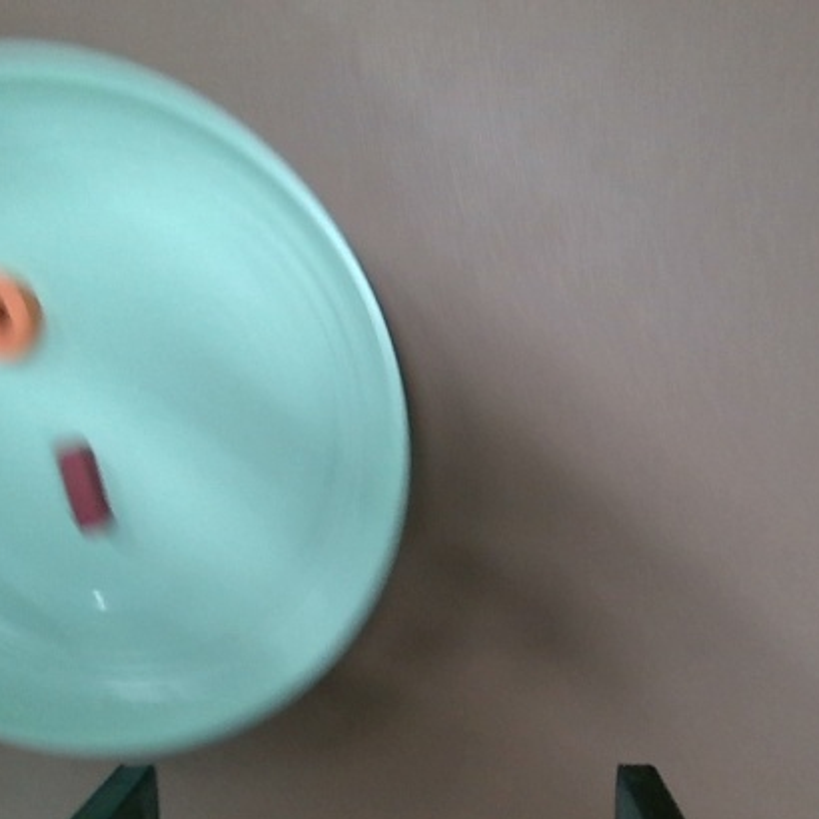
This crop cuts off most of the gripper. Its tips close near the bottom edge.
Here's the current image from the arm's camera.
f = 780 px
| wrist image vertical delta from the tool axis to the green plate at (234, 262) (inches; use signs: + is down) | -4.8 |
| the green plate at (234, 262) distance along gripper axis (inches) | 2.5 |
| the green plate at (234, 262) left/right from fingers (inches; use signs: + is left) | 1.9 |
